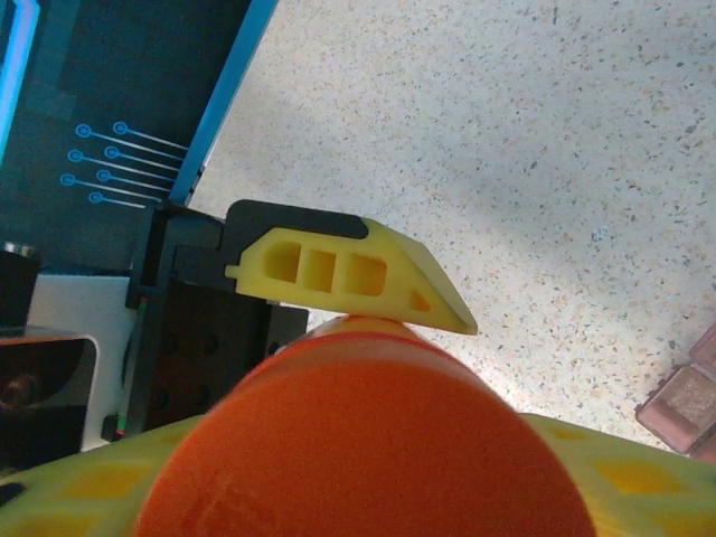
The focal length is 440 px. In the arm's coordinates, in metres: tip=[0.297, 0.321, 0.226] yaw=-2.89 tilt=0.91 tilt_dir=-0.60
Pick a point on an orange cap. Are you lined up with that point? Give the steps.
Orange cap: at (361, 433)
Where the gripper would land if lowered straight down: (601, 379)
Error right in the image ≈ 0.027 m, after correcting for the viewing angle (in raw pixels, the point is left of the landing spot)
Error up in the image ≈ 0.009 m, after correcting for the viewing angle (in raw pixels, the point is below the landing spot)
Image right, in the arm's axes = (cos(yaw), sin(yaw)) = (cos(-2.89), sin(-2.89)) = (-0.969, -0.249)
Image up, in the arm's axes = (-sin(yaw), cos(yaw)) = (0.249, -0.969)
Move = error right * image right + error up * image up = 0.027 * (-0.969, -0.249) + 0.009 * (0.249, -0.969) = (-0.024, -0.015) m
Goal = tip + move = (0.297, 0.321) + (-0.024, -0.015) = (0.273, 0.306) m
Length of the move = sqrt((-0.024)^2 + (-0.015)^2) = 0.028 m
Lined up (within 0.02 m)? 0.028 >= 0.02, so no
